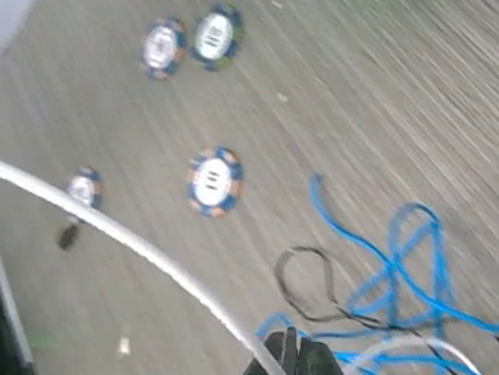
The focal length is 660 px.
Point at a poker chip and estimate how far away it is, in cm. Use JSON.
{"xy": [213, 170], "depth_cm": 38.2}
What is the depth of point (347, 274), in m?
0.317
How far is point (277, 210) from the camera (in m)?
0.350
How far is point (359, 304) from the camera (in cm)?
31.2
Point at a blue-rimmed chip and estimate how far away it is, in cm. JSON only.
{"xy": [165, 40], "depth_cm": 42.4}
